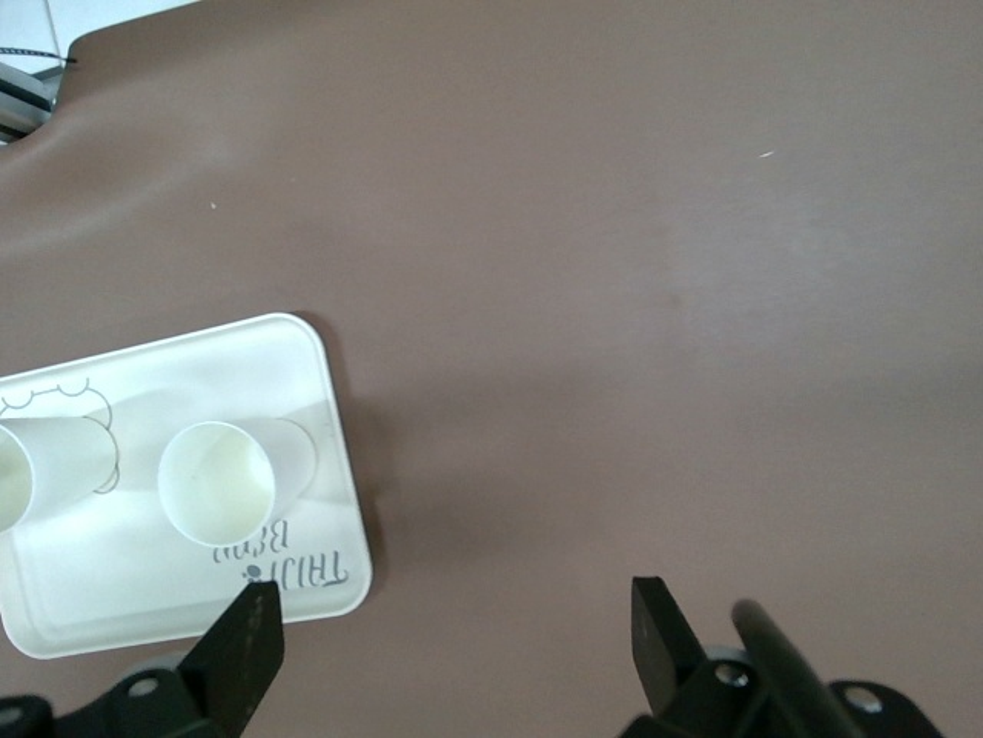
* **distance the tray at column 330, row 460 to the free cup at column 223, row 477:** 7.2 cm
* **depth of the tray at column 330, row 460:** 42.5 cm
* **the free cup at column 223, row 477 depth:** 40.2 cm
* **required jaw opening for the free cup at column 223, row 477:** 9.2 cm
